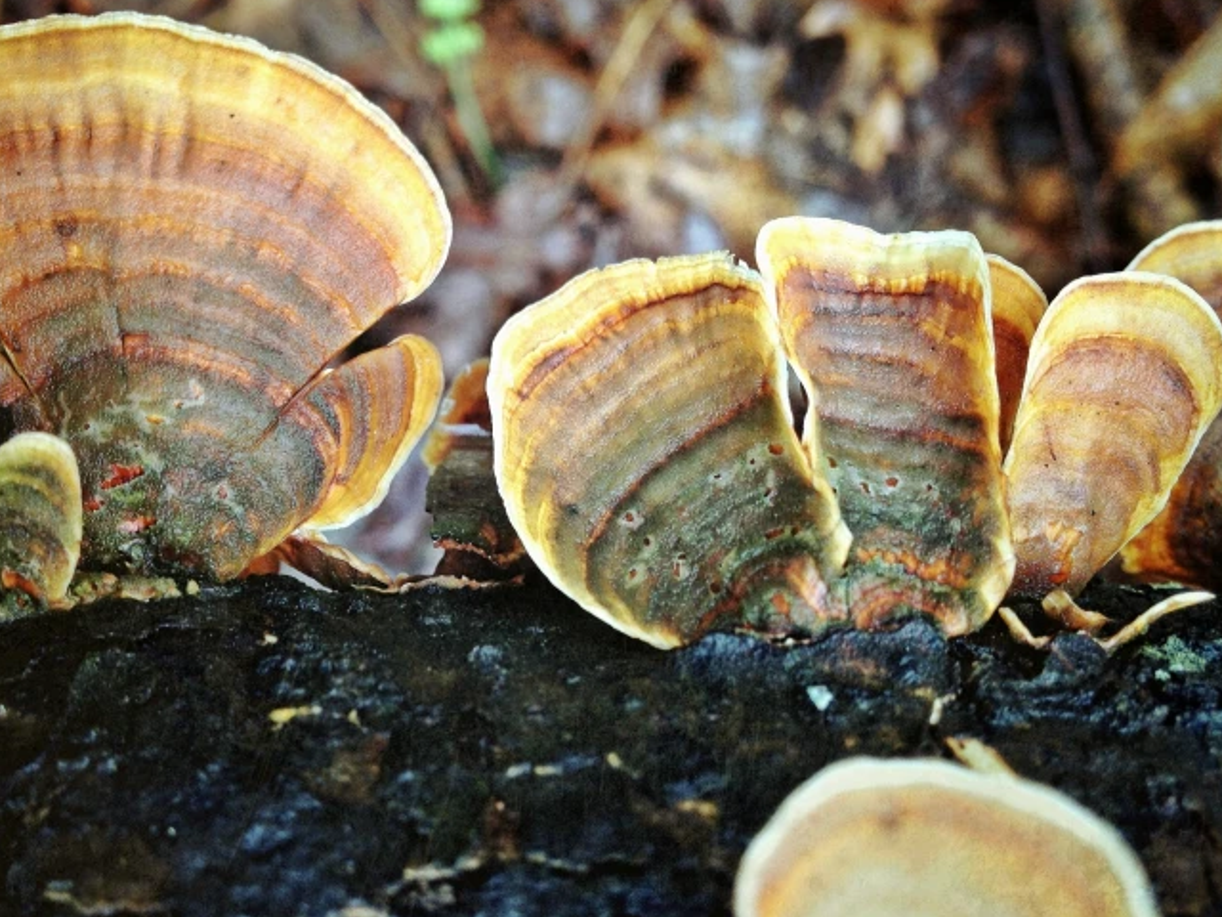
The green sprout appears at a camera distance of 0.293 metres.
